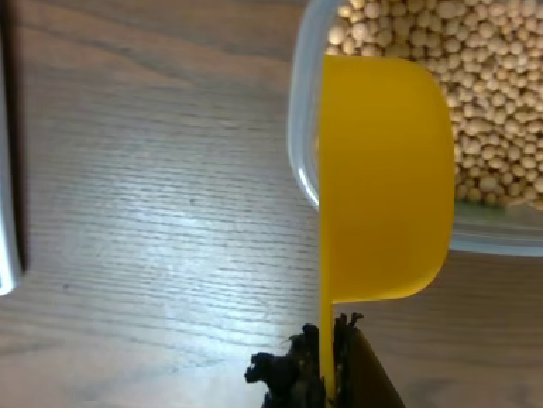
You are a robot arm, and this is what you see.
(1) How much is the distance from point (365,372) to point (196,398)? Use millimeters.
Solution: 292 mm
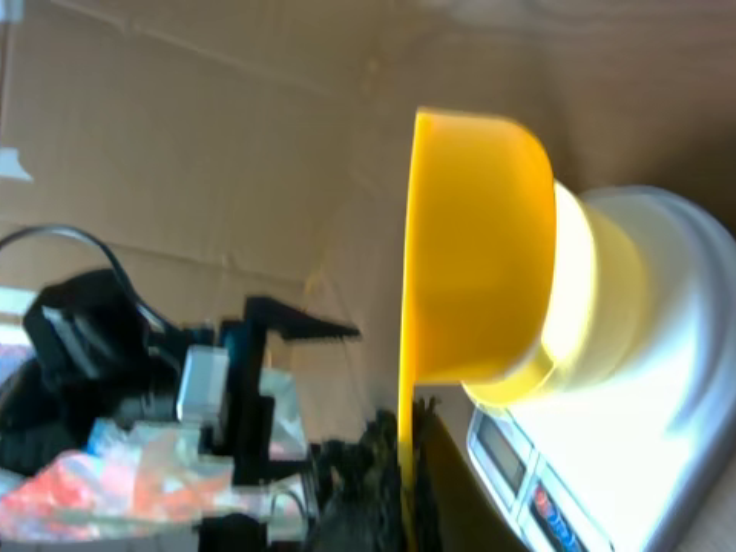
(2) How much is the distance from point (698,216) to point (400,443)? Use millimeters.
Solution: 211 mm
